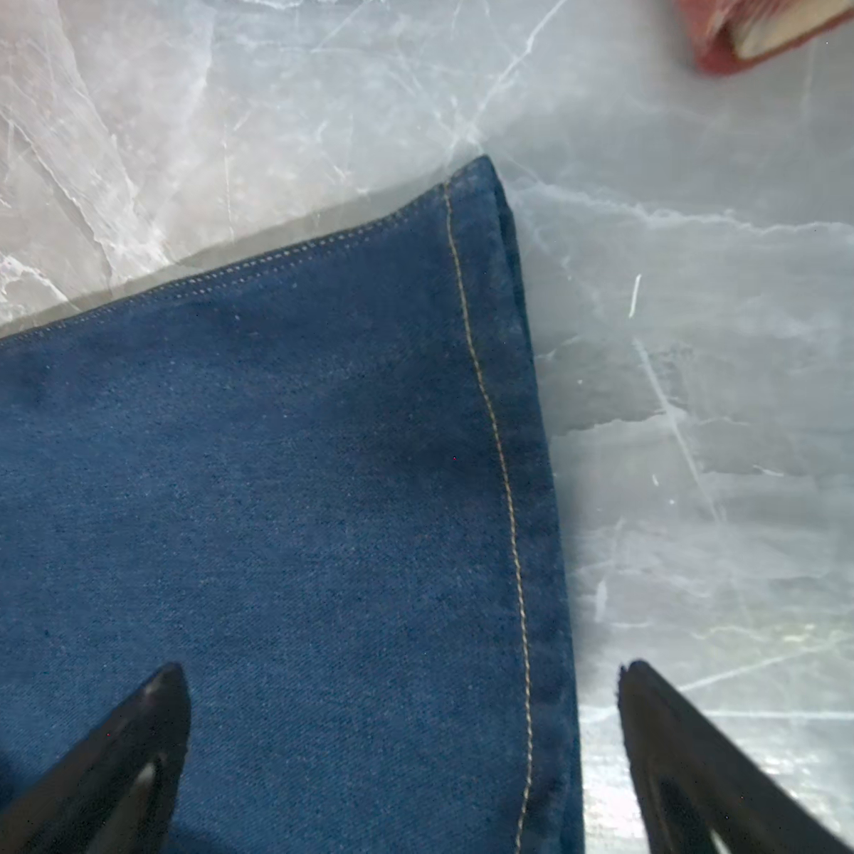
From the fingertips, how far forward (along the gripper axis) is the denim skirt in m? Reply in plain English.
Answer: That'd be 0.084 m.
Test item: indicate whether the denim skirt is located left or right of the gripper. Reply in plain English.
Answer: For the denim skirt, it's left.
